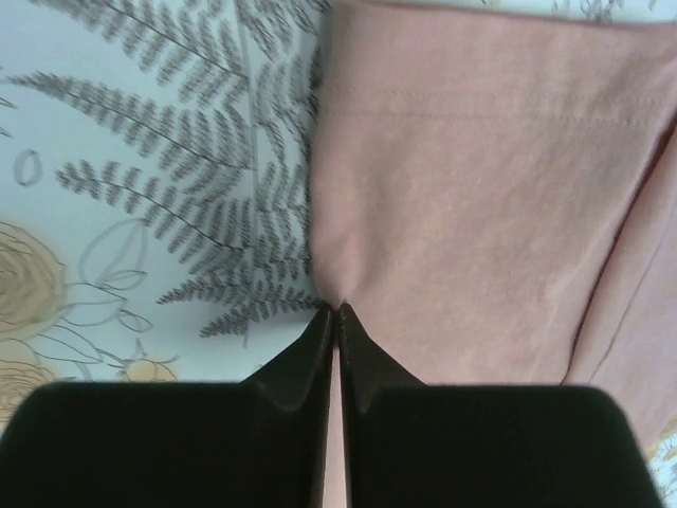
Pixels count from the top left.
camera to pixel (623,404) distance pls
256 mm
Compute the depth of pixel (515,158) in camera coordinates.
140 mm
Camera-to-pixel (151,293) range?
126 mm
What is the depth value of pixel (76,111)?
97 mm
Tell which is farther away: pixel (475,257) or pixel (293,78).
Pixel (475,257)
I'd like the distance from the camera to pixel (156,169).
109 mm
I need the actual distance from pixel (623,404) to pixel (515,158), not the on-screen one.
207 mm
